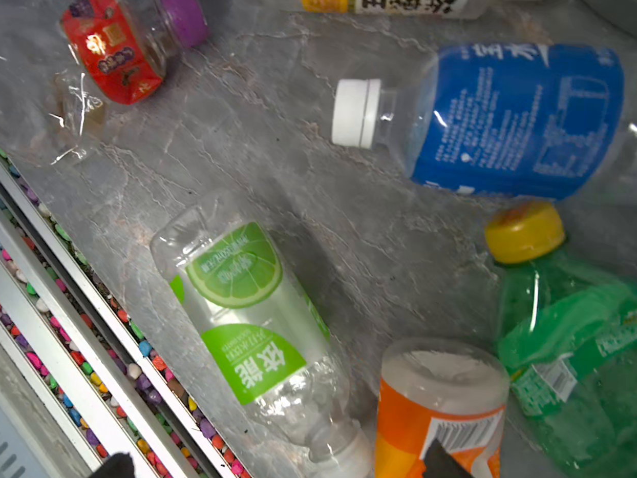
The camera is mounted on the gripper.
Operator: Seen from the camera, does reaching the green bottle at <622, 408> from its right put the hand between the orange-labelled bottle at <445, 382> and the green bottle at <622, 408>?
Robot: no
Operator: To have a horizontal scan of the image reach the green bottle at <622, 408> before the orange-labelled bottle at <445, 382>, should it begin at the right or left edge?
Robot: right
